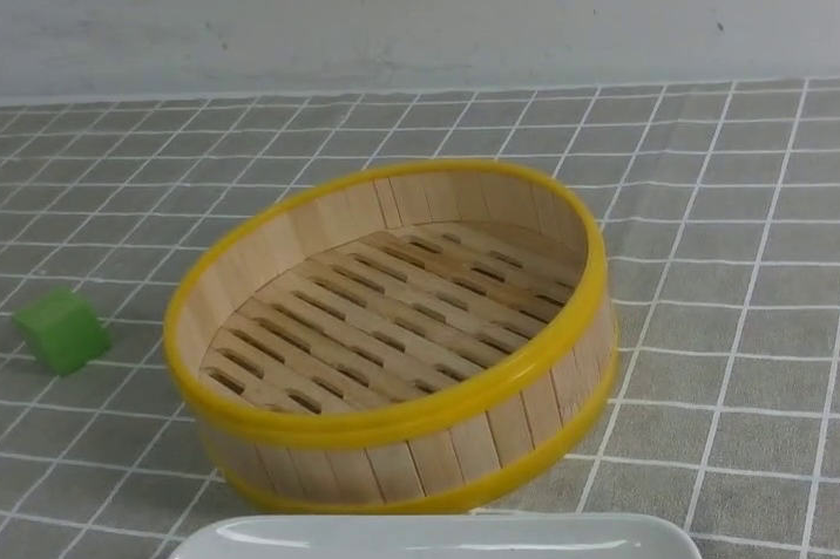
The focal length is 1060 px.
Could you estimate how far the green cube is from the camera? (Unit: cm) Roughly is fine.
63
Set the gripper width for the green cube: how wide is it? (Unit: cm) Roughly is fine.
4
